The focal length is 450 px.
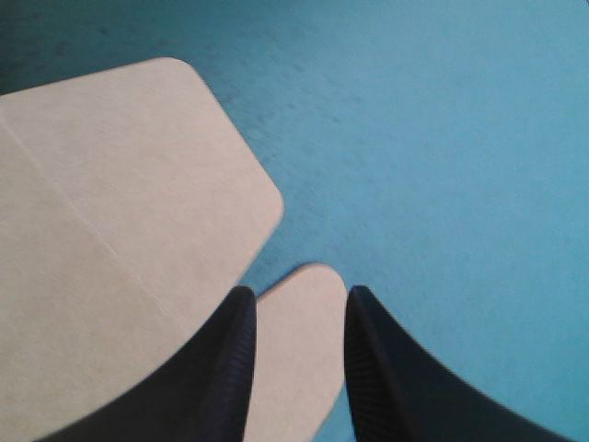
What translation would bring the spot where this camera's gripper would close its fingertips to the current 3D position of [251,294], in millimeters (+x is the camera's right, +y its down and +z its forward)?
(-12, -8, -6)

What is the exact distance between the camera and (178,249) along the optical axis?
0.28 meters

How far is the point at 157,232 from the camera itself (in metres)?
0.28

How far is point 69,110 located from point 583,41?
388 mm

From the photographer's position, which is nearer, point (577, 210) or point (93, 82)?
point (93, 82)

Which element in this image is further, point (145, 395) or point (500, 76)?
point (500, 76)

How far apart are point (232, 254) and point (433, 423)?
0.23 meters

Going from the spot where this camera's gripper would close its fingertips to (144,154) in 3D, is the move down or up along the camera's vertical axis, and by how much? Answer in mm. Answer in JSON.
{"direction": "up", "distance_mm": 60}

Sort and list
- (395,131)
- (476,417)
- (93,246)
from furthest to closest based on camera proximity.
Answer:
(395,131)
(93,246)
(476,417)

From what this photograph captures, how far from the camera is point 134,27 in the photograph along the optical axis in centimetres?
27.4

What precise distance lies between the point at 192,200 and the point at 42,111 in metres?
0.10

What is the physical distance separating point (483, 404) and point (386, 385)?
0.01m

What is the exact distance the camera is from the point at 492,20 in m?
0.35

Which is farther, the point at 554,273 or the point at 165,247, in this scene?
the point at 554,273

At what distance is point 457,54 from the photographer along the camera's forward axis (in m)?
0.34

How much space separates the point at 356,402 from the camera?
105 millimetres

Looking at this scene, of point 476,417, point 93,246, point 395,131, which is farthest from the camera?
point 395,131

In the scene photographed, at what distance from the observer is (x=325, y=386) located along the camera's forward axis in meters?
0.30

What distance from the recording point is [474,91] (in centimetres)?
34.2

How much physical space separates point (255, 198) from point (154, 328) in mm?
99

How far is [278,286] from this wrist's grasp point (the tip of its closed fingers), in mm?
177

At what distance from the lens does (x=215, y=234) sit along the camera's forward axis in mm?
286

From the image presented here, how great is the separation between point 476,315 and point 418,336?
5.0cm

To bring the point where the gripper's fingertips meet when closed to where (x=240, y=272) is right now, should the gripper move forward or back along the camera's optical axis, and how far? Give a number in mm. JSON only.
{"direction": "forward", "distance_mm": 168}

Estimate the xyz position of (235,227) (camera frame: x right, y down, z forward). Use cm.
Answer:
(-3.7, 1.8, 29.0)

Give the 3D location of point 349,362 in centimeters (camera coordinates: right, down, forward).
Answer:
(1.3, 3.9, 11.1)

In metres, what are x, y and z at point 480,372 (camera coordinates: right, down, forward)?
(0.138, 0.127, 0.338)
